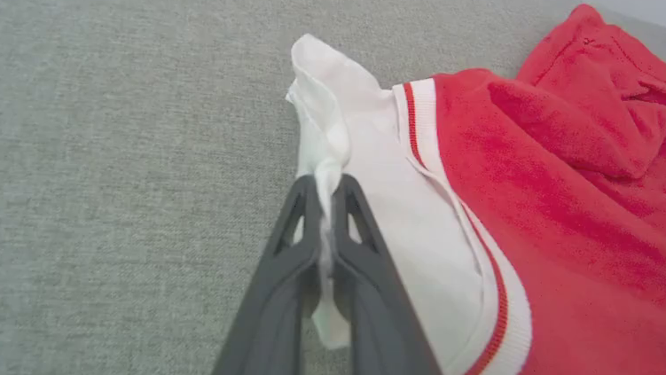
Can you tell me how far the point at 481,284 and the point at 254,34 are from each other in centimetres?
16.4

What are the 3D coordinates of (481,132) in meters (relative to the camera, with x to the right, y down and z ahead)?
(0.066, -0.024, 0.195)

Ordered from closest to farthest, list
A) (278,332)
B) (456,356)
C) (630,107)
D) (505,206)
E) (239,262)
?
(278,332), (456,356), (239,262), (505,206), (630,107)

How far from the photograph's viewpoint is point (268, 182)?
0.590 feet

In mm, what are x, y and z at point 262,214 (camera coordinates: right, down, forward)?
(-27, 10, 173)

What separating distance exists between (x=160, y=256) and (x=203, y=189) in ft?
0.09

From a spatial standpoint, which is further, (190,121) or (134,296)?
(190,121)

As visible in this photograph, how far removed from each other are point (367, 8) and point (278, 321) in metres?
0.24

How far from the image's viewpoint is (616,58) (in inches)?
11.36

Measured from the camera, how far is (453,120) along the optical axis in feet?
0.65

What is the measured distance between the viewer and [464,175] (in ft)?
0.63

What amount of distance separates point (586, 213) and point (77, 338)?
196 millimetres

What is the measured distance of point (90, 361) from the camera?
5.43 inches

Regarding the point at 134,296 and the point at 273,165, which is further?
the point at 273,165

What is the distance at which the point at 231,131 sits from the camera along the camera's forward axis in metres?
0.19

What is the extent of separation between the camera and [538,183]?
0.19 m

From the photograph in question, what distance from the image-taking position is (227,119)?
190 mm

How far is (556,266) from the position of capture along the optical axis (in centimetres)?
18.6

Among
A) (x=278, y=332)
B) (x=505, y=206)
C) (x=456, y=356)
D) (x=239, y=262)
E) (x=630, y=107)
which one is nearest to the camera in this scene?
(x=278, y=332)

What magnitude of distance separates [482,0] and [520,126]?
17.9 cm

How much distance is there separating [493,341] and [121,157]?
143 millimetres

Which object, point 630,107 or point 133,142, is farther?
point 630,107

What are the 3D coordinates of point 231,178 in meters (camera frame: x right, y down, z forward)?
(-0.040, -0.004, 0.176)
